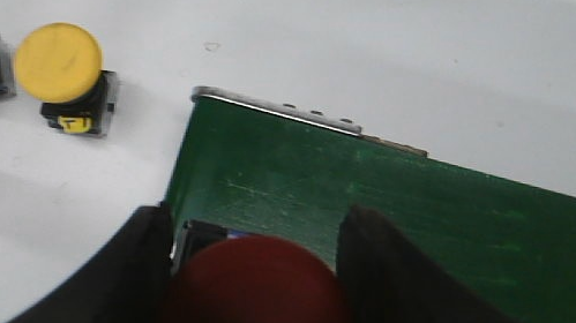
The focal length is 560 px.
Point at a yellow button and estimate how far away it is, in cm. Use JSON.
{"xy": [59, 58], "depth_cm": 25.6}
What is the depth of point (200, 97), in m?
0.263
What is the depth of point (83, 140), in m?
0.321
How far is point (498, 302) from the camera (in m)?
0.246
